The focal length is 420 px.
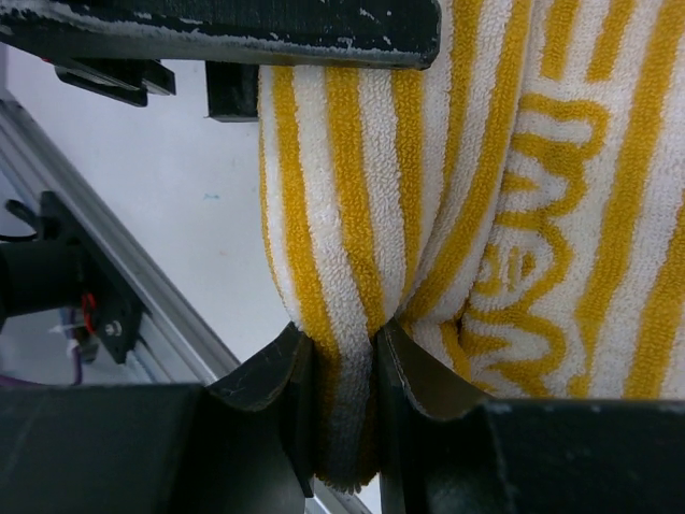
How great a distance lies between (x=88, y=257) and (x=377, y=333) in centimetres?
34.4

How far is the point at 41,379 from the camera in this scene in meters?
0.56

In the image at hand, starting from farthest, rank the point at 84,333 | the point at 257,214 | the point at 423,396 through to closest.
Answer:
1. the point at 84,333
2. the point at 257,214
3. the point at 423,396

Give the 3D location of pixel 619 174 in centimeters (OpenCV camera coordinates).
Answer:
(8.6, -2.6, 12.9)

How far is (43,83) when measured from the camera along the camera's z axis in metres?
0.43

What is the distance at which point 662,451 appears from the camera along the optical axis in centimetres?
3.0

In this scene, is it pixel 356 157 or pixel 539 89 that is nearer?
pixel 356 157

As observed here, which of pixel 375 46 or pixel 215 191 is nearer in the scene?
pixel 375 46

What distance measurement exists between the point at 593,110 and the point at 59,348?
1.879 ft

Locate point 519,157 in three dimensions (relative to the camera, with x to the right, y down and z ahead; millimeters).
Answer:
(59, -33, 140)

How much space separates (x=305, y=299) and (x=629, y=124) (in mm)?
111

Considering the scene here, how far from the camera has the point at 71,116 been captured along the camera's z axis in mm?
396

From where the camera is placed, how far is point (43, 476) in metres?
0.03

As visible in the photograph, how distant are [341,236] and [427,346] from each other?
0.06 meters

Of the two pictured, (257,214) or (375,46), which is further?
(257,214)

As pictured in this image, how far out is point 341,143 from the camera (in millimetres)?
103

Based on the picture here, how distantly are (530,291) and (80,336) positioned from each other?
44.0 centimetres

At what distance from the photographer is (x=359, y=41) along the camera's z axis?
86 mm

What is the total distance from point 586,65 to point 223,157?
0.20 m

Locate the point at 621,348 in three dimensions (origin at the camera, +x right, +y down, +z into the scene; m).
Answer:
(0.089, 0.030, 0.132)

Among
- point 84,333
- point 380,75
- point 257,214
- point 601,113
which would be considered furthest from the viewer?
point 84,333

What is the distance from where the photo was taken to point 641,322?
0.13 m

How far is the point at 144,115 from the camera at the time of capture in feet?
1.03
